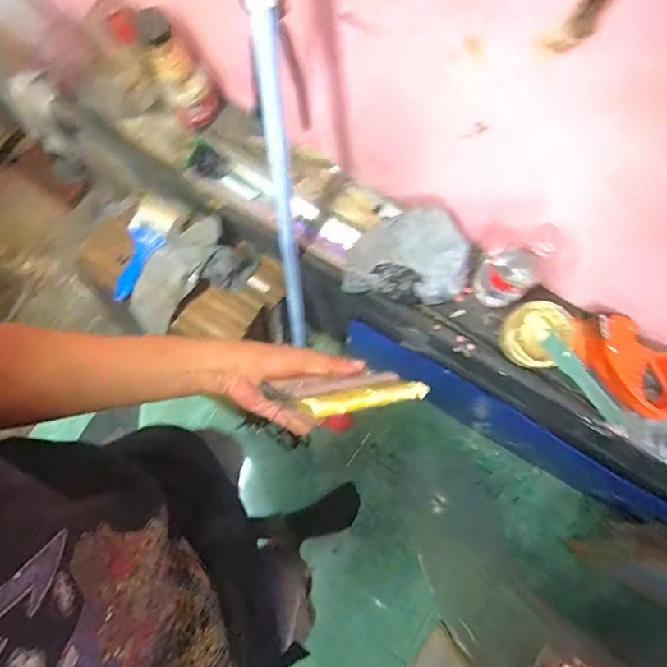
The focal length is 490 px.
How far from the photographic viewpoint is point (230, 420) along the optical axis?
4.694 feet

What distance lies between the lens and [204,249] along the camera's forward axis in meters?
0.91

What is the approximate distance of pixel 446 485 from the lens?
1.41 meters

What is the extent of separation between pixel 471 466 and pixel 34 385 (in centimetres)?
123.3

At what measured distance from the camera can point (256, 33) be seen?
0.44 meters

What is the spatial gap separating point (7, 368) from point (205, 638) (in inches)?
9.61

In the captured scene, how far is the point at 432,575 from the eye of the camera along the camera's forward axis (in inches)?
54.02

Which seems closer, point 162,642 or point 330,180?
point 162,642

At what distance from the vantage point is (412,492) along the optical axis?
4.667 ft

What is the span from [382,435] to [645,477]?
27.18 inches

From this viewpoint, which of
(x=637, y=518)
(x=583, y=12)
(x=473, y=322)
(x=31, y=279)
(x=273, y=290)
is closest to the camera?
(x=583, y=12)

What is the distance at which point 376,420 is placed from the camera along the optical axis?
1446 mm

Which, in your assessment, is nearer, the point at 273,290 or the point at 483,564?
the point at 273,290

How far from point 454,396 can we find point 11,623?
1.25 metres

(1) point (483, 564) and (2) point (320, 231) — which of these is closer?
(2) point (320, 231)

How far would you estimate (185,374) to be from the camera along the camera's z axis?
463 mm

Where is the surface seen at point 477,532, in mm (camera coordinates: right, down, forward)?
(404, 558, 1374)

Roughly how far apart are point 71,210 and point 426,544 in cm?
169.4

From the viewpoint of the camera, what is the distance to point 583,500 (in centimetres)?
139.3

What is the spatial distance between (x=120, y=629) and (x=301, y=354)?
0.893ft

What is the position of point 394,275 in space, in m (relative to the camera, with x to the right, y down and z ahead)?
(0.087, -0.082, 0.697)

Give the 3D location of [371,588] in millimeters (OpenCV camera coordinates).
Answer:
(107, 713, 1369)

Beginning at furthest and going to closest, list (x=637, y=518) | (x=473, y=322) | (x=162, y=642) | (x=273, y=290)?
1. (x=637, y=518)
2. (x=273, y=290)
3. (x=473, y=322)
4. (x=162, y=642)
